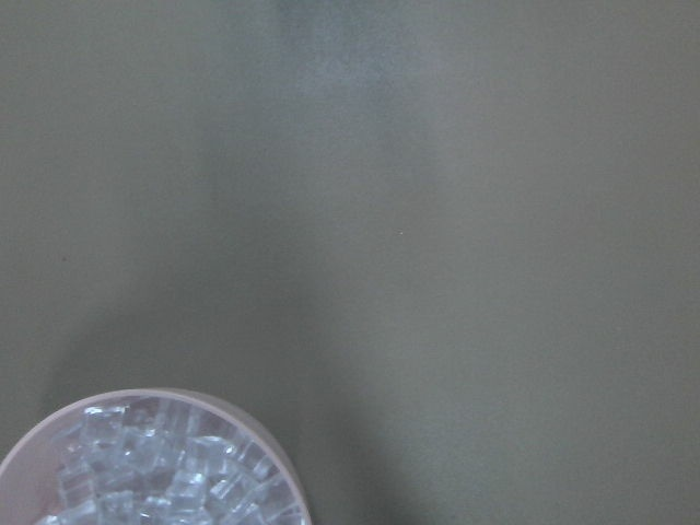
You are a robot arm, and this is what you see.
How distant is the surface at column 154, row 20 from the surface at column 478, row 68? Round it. About 10 inches, straight-line.
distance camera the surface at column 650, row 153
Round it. The depth is 15 inches.
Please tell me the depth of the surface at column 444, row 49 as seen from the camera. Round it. About 15 inches from the camera.
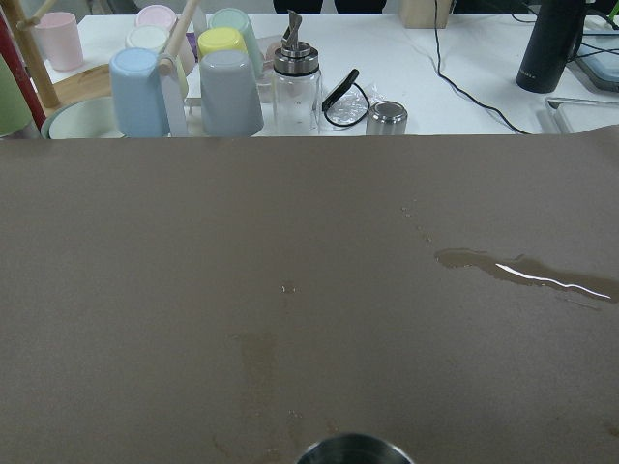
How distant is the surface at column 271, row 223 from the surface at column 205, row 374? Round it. About 6 inches, straight-line.
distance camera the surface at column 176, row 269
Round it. The depth is 14 inches.
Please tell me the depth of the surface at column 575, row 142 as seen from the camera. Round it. About 19 inches from the camera.
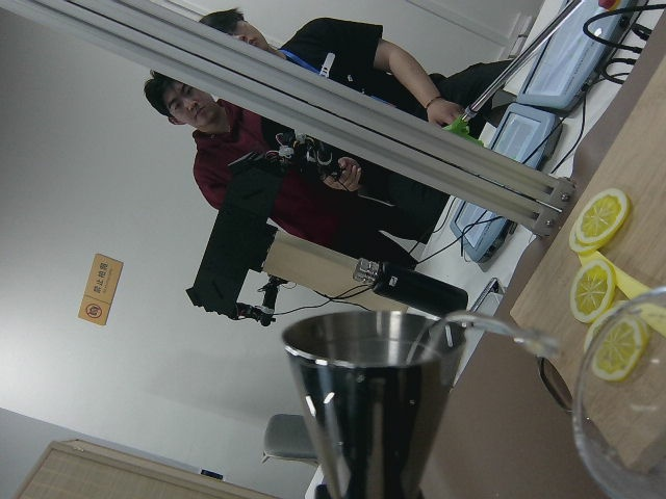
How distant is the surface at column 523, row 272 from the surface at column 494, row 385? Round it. About 5 inches, straight-line.
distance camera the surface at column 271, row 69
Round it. The depth is 20 inches.
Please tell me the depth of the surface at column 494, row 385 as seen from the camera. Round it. About 22 inches from the camera.
